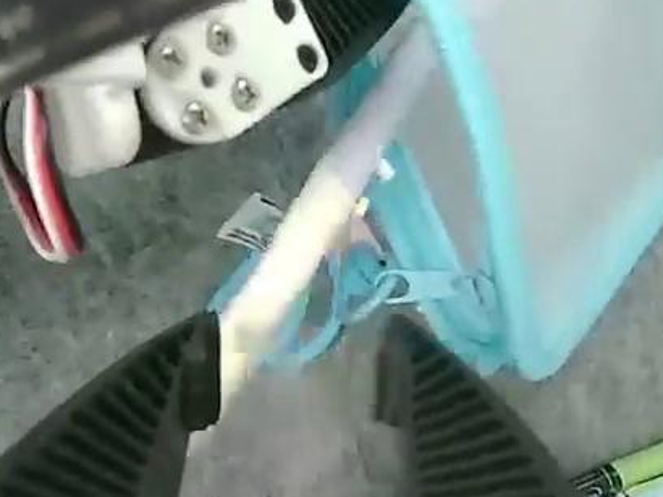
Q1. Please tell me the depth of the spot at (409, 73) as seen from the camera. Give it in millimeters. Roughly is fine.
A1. About 177mm.

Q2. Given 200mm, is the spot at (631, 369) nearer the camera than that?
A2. Nope.

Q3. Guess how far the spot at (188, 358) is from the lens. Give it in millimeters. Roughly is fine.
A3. About 117mm.

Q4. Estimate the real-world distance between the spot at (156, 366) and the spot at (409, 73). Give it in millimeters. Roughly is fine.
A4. About 99mm.

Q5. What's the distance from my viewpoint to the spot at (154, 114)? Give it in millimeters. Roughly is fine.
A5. About 122mm.

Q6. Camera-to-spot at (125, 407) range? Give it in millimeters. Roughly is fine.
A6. About 104mm.

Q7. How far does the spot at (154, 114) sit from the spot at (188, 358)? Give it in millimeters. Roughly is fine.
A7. About 41mm.

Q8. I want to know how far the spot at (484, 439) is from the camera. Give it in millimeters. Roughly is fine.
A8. About 101mm.

